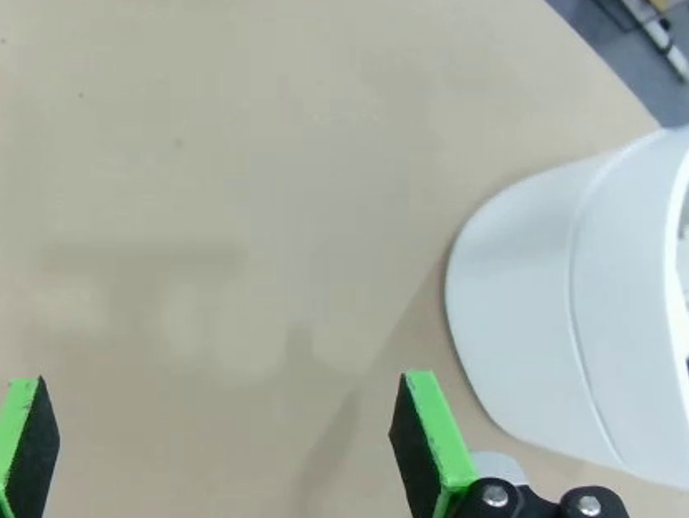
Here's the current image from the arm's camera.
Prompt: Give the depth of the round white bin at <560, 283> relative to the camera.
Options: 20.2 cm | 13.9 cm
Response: 20.2 cm

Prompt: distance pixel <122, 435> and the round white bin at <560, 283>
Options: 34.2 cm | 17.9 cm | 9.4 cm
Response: 17.9 cm

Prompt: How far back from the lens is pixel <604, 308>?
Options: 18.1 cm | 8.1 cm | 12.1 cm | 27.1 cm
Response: 18.1 cm

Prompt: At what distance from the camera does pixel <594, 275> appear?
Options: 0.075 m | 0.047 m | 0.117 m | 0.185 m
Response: 0.185 m

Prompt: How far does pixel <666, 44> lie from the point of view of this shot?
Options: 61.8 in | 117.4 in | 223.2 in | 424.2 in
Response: 61.8 in

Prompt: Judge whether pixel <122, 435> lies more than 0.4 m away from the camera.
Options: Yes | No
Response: No

